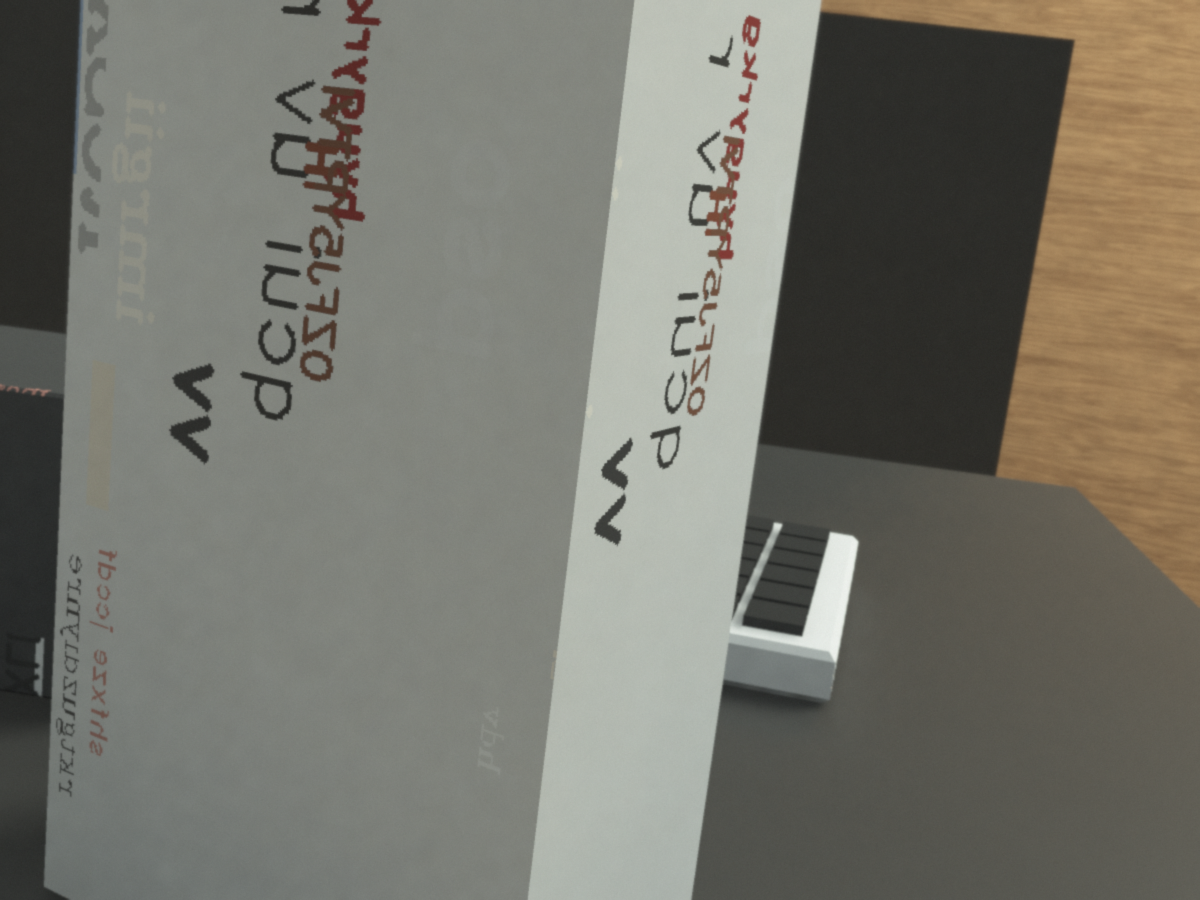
sensor-to-spot at pixel 1149,141 distance: 298.8 centimetres
camera depth of the spot at pixel 1133,124: 299.2 centimetres
distance camera to the spot at pixel 1160,510: 309.8 centimetres
nearer to lens (the spot at pixel 1016,837 / the spot at pixel 114,826): The spot at pixel 114,826
the spot at pixel 475,855 range from camera: 18.7 centimetres
camera depth of the spot at pixel 548,277: 17.0 centimetres
distance between the spot at pixel 548,277 and the spot at pixel 1149,141: 312.1 centimetres
distance the spot at pixel 1016,837 to the spot at pixel 114,826: 18.2 centimetres
